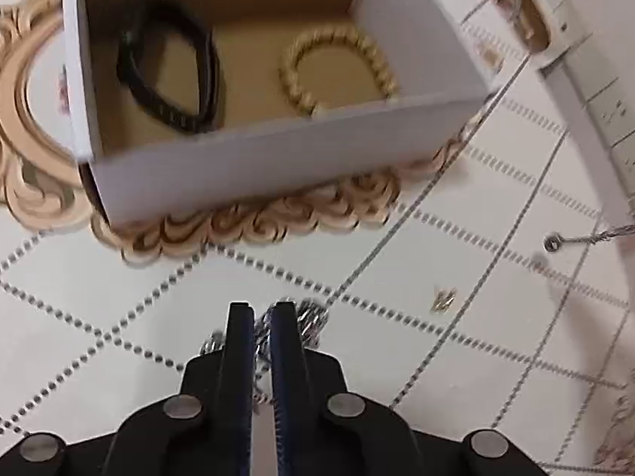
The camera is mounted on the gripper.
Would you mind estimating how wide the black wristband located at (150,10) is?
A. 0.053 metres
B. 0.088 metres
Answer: A
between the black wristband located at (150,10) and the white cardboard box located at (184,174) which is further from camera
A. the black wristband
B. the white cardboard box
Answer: A
